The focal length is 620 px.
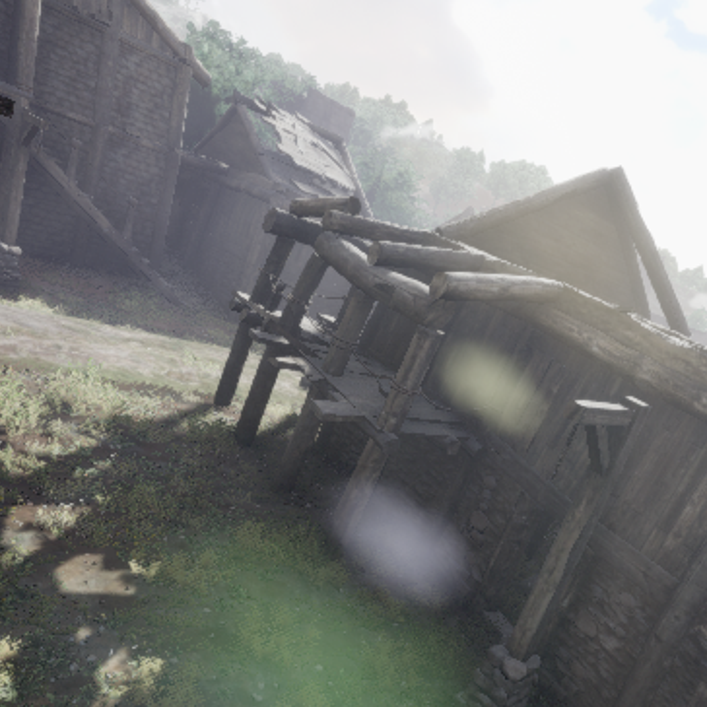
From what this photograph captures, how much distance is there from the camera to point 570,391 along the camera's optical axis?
32.5 ft

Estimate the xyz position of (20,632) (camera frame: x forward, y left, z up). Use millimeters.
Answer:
(7370, 3755, -3229)

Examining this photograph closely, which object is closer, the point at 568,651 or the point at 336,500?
the point at 568,651

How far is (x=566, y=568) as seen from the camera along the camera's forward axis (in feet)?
22.7

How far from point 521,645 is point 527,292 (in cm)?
568

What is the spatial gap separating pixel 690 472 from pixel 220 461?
9.34 metres

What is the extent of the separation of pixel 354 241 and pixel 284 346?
4.40 m

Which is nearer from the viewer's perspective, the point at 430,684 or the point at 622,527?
the point at 430,684

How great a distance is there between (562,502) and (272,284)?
29.2 ft

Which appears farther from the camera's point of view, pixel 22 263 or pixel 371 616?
pixel 22 263

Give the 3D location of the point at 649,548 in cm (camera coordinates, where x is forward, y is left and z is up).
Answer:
(797, -419, -274)

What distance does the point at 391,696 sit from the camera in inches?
305

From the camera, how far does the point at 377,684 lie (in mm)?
7850

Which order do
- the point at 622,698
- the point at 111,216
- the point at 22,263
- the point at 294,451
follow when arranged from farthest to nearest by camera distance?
the point at 111,216
the point at 22,263
the point at 294,451
the point at 622,698

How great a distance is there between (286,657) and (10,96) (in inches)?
750

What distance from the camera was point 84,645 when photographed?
7.40m

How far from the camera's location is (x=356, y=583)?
10.3m

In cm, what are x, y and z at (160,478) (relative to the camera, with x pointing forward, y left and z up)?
(1198, 349, -239)

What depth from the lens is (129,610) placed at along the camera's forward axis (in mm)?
7949

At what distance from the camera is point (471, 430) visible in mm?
11570

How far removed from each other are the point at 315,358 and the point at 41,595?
6.49 meters

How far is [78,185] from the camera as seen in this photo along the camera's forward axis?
24.4m

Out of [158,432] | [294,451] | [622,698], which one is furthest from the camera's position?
[158,432]
